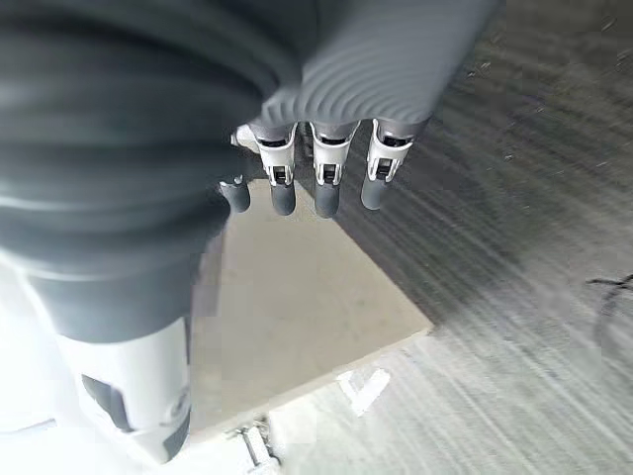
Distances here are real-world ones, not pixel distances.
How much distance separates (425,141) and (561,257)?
0.371 meters

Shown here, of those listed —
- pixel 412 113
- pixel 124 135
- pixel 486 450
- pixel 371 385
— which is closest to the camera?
pixel 124 135

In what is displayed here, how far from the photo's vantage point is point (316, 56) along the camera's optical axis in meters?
0.061

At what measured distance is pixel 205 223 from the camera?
0.062 meters

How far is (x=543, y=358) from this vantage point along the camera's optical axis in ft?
1.988

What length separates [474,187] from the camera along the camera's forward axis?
0.666 metres

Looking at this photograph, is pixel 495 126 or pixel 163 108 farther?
pixel 495 126

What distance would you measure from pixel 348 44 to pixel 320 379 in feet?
1.984

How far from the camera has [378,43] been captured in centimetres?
6.5

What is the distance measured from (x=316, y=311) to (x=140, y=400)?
2.205ft

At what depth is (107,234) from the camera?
47mm

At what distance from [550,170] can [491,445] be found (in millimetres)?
618

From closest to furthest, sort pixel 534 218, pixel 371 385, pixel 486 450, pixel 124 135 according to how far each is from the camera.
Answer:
pixel 124 135
pixel 534 218
pixel 486 450
pixel 371 385

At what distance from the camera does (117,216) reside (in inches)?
1.86

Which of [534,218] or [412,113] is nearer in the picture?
[412,113]

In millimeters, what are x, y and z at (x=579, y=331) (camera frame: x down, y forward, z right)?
(138, 552, 490)

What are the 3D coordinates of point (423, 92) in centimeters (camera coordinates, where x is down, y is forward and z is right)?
(-4.6, 8.9, 3.4)

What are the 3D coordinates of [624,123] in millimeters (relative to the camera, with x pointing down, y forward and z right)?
(-197, 464, 487)

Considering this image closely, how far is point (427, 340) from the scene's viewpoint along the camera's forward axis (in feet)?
2.708

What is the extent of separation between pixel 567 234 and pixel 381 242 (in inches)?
16.70

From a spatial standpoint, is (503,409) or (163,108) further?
(503,409)

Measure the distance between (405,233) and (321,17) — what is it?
82.4 centimetres

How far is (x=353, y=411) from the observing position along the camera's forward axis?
1.142 meters
